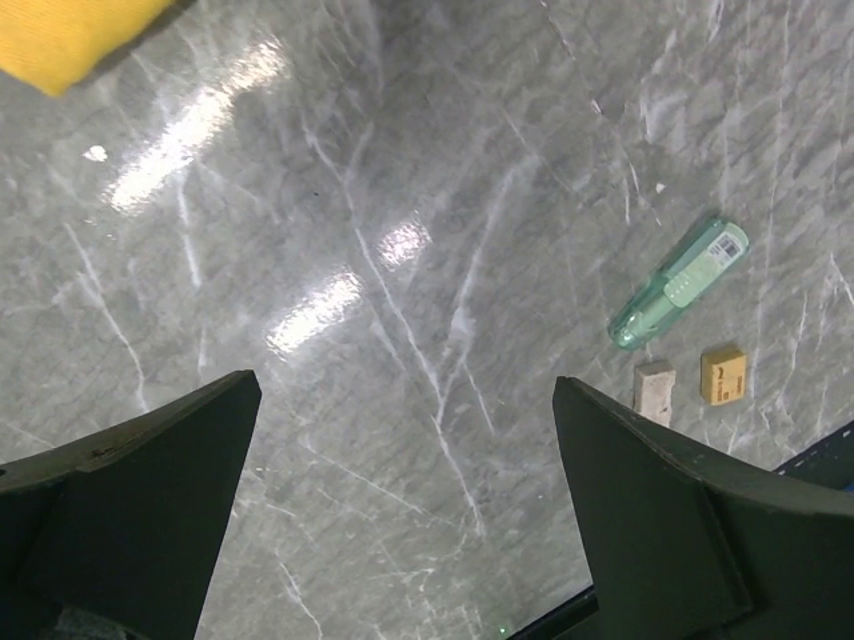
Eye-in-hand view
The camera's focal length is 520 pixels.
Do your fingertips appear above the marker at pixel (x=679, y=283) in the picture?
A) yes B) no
B

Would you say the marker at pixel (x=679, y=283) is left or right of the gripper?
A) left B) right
B

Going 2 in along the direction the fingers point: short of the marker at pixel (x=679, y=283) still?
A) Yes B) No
A

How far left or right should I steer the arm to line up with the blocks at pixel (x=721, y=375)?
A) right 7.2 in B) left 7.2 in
A

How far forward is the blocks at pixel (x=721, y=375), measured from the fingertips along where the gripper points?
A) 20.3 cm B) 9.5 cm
B

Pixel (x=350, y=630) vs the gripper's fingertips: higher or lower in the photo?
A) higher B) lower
B

